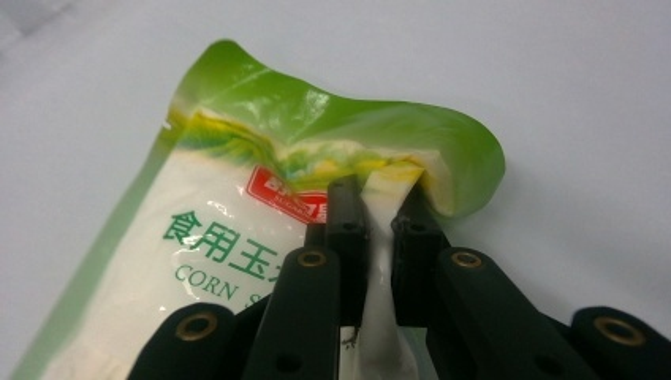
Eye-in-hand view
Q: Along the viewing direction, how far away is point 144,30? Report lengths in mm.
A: Estimated at 204 mm.
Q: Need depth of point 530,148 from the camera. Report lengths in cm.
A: Looks like 14.3 cm.
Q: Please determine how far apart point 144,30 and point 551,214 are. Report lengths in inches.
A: Around 9.2 in, point to point.
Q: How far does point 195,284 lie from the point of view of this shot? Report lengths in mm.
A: Roughly 87 mm.
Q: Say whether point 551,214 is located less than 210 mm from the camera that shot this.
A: Yes.
